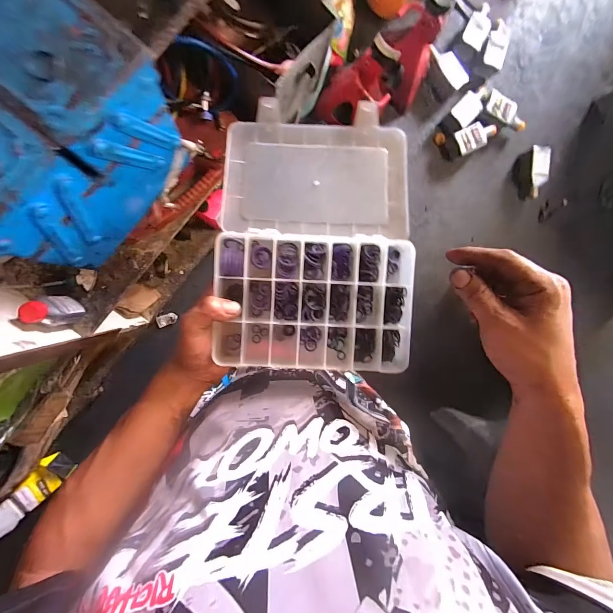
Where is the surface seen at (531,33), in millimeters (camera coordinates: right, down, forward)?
(956, -1171, 1330)

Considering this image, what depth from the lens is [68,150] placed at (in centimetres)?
18.8

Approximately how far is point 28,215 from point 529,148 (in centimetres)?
172.2

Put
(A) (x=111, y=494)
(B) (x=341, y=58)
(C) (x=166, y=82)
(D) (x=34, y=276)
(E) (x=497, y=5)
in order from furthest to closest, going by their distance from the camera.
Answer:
(E) (x=497, y=5)
(B) (x=341, y=58)
(D) (x=34, y=276)
(C) (x=166, y=82)
(A) (x=111, y=494)

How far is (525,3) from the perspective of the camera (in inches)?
52.25

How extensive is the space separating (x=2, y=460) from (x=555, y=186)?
230.8 cm

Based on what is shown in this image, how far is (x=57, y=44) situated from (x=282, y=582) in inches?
12.95

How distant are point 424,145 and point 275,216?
4.320 ft

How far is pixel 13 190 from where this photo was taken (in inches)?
6.92

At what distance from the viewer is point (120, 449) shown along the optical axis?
30.9 cm

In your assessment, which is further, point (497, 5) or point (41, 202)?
point (497, 5)

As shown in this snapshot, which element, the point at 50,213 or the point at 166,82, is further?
the point at 166,82

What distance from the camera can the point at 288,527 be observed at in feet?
0.652

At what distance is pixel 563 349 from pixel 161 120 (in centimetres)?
37.0

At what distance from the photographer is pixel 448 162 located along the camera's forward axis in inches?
53.31

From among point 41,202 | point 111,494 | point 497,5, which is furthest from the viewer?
point 497,5

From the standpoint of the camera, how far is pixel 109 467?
0.307 m

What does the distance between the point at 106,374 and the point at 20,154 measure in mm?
1238

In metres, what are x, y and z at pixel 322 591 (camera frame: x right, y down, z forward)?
(0.008, 0.148, 0.168)

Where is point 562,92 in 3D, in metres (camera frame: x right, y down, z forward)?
(1.099, -0.925, 1.352)

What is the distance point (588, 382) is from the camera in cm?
123.7

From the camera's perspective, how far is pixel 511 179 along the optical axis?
4.566ft

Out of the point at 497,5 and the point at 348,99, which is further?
the point at 497,5
